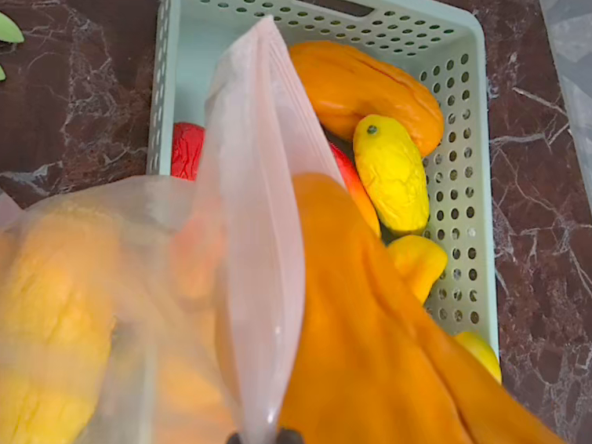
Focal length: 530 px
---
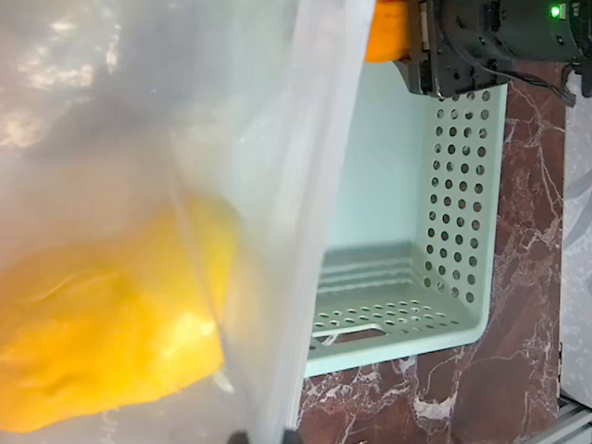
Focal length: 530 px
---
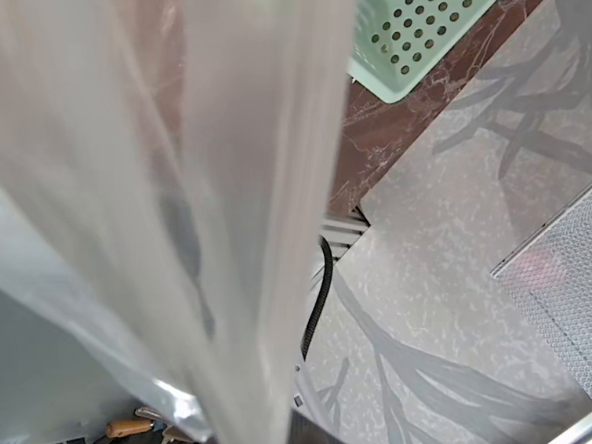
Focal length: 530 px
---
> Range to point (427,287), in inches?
about 31.3 in
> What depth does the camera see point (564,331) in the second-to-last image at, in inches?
about 30.0 in
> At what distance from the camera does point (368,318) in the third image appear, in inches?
about 33.5 in
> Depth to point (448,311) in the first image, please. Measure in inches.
about 17.0 in
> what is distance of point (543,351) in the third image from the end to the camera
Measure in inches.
about 21.4 in
